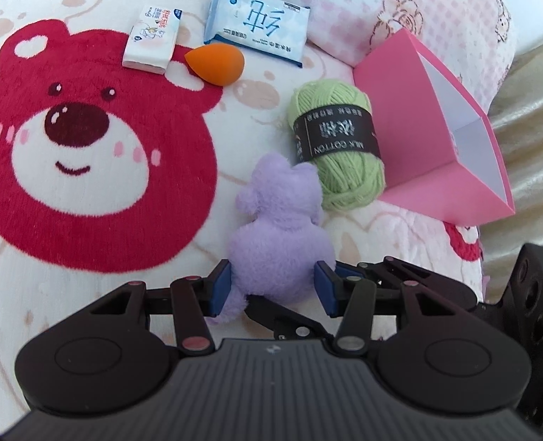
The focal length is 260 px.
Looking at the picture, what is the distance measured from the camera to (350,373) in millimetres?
49

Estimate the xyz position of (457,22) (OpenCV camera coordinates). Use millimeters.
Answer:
(336, -348, 278)

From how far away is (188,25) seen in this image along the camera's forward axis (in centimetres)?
20.6

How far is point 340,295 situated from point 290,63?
26.3 cm

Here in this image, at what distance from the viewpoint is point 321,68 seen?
28.3 centimetres

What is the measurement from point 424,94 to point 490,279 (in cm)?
68.8

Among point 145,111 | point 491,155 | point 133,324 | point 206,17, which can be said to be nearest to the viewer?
point 133,324

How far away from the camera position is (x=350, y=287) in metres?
0.108

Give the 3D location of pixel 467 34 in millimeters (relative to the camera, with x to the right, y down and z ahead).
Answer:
(372, -344, 293)

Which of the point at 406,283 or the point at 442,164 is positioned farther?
the point at 442,164

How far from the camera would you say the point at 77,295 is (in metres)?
0.123

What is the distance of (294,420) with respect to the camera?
0.038 metres

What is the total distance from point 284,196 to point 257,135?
3.48 inches

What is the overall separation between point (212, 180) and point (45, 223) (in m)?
0.126

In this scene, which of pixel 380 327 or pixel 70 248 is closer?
pixel 70 248

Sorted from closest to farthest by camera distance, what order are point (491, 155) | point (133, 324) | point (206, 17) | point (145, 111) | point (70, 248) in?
point (133, 324) → point (70, 248) → point (145, 111) → point (206, 17) → point (491, 155)

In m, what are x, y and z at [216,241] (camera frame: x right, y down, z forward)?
(-0.038, 0.015, 0.181)

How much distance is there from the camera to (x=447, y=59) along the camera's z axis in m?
0.334

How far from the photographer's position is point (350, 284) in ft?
0.356

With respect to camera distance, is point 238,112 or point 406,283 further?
point 238,112

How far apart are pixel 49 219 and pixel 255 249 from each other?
135 mm

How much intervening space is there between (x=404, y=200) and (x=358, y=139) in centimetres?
12.7

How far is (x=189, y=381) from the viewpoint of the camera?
0.046 m
